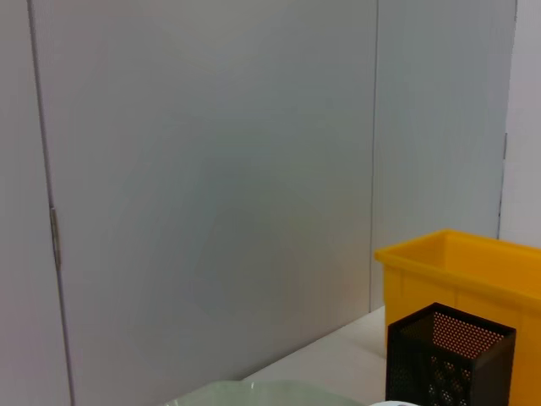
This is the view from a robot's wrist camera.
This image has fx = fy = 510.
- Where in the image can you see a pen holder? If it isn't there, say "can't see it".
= x=448, y=364
